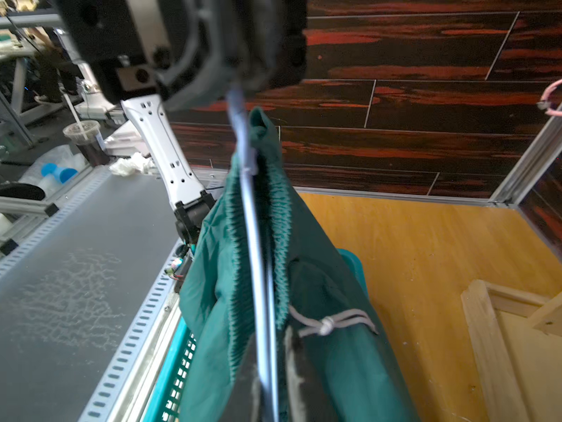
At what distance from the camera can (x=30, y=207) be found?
61.4 centimetres

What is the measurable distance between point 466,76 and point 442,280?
418 mm

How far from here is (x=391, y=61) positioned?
1.757ft

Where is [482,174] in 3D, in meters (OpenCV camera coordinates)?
(0.555, -0.094, 0.682)

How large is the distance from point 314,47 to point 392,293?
0.518 m

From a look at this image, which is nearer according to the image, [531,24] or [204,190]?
[204,190]

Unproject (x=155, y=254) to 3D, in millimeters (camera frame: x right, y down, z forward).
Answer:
(-292, 94, 534)

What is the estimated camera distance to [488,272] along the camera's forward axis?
1.676 ft

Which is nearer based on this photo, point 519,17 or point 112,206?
point 519,17

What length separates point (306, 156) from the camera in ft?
2.336

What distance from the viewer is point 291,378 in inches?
2.80

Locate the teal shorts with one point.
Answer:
(329, 347)

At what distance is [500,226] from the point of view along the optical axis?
605 mm

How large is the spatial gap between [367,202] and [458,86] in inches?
12.25

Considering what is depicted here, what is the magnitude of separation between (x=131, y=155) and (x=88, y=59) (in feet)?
2.907

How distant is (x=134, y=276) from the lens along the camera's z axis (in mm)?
492

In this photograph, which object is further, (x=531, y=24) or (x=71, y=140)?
(x=71, y=140)

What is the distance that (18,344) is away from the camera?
394 millimetres
